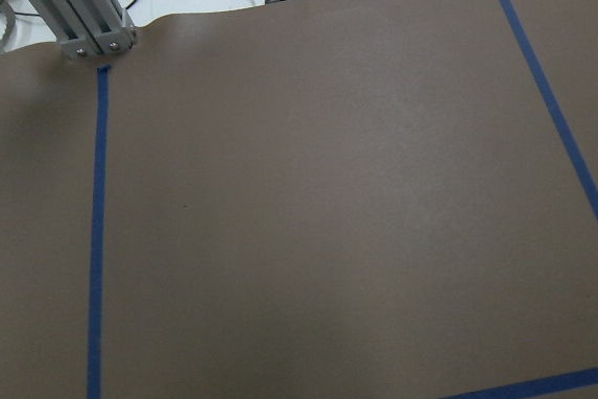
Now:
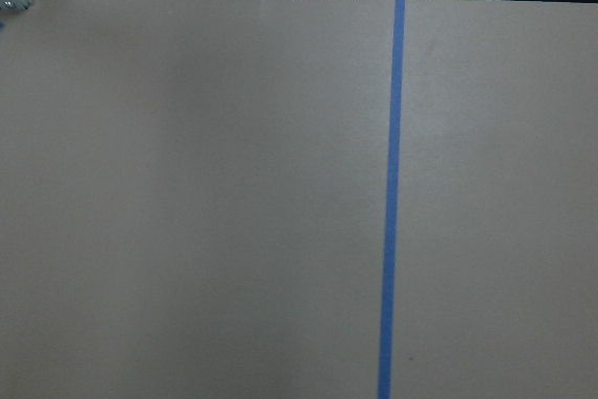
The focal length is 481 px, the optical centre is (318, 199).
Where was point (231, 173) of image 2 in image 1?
[389, 143]
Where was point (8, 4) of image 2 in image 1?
[113, 46]
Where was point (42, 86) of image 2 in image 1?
[166, 111]
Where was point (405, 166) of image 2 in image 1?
[560, 95]
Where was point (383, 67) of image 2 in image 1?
[497, 18]
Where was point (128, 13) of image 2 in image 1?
[232, 30]
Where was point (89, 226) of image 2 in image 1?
[259, 227]
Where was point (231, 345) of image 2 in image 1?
[458, 307]
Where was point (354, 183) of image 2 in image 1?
[516, 121]
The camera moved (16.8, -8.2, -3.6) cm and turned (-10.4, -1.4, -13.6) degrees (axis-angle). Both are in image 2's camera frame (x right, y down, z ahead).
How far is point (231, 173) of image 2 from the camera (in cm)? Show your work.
Same point in image 1: (389, 143)
Lens distortion: small
Without the rotation = (389, 143) rotated by (10.4, 1.4, 13.6) degrees = (426, 73)
Parallax in x = 426 - 231 = 195 px
Pixels from centre = 426 - 318 = 108 px
Depth = (focal length · move right - pixels from centre · move ahead) / parallax = (481 · 16.8 - 108 · (-3.6)) / 195 = (8080.8 - (-388.8)) / 195 = 8469.6 / 195 = 43.4 cm
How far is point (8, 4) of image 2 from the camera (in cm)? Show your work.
Same point in image 1: (113, 46)
Lens distortion: small
Without the rotation = (113, 46) rotated by (10.4, 1.4, 13.6) degrees = (165, -102)
Parallax in x = 165 - 8 = 157 px
Pixels from centre = 165 - 318 = -153 px
Depth = (focal length · move right - pixels from centre · move ahead) / parallax = (481 · 16.8 - (-153) · (-3.6)) / 157 = (8080.8 - 550.8) / 157 = 7530 / 157 = 48.0 cm
